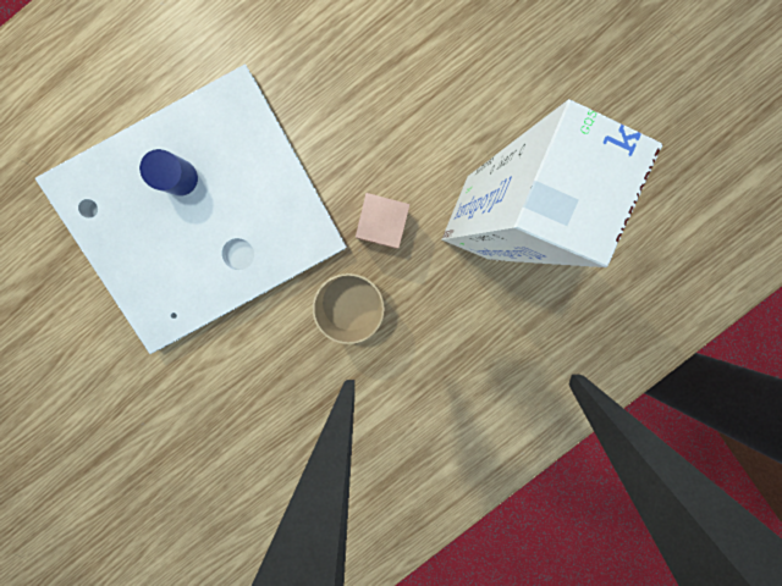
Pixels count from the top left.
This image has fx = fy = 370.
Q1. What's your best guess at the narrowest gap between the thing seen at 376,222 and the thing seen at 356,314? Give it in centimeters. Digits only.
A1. 3

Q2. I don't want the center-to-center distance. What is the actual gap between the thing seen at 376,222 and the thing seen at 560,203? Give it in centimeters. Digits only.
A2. 4

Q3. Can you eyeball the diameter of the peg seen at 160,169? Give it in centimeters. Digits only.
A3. 3

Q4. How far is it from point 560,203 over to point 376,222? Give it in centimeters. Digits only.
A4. 15

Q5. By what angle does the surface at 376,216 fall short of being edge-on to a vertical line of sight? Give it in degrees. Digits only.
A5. 90

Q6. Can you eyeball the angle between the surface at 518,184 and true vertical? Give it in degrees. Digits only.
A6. 0

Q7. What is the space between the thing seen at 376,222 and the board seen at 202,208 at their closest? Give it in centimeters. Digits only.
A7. 1

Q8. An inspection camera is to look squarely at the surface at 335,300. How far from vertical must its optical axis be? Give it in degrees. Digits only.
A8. 0

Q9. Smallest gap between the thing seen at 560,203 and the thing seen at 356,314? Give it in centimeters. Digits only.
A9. 7

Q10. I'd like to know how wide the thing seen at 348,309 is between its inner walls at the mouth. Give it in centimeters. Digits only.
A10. 5

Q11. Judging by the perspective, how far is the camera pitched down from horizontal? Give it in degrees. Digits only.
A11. 83

